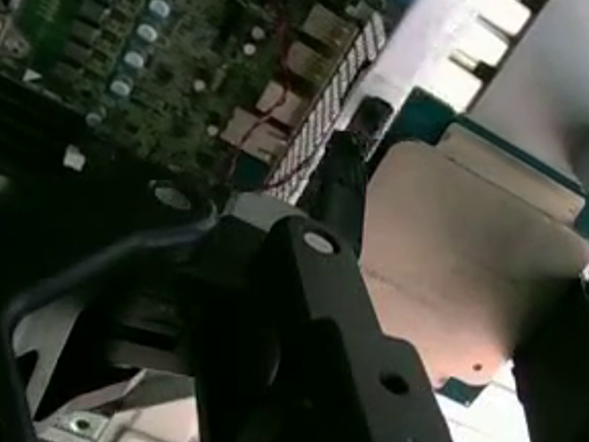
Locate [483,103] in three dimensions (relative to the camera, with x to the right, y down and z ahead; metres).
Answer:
(0.093, -0.057, 0.398)

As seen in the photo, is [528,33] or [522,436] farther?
[522,436]

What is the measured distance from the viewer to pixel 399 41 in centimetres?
21.7

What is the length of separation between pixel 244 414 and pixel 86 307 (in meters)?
0.023

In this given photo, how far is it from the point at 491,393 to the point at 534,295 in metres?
0.374

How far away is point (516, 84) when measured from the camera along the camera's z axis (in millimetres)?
393

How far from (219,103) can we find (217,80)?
11 mm

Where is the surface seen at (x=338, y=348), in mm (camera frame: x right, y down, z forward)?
(5, 14, 88)

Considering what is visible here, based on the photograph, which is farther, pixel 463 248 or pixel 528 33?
pixel 528 33

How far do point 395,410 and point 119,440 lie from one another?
0.750 feet

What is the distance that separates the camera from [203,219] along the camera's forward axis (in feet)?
0.355

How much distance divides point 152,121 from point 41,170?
5.8cm

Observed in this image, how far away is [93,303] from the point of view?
0.102m

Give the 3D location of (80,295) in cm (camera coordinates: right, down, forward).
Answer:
(-2.3, 0.8, 9.3)

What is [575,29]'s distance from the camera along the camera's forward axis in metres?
0.378

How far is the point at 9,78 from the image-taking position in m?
0.382

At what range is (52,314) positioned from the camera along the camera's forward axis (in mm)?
89

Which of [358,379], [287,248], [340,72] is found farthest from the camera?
[340,72]

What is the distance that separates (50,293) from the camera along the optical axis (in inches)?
3.41

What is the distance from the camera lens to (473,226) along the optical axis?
139 mm

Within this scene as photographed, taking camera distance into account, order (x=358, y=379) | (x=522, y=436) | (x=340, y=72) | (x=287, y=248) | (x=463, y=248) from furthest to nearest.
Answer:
(x=522, y=436)
(x=340, y=72)
(x=463, y=248)
(x=287, y=248)
(x=358, y=379)

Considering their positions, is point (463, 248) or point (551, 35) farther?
point (551, 35)

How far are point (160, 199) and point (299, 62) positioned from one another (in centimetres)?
26.1
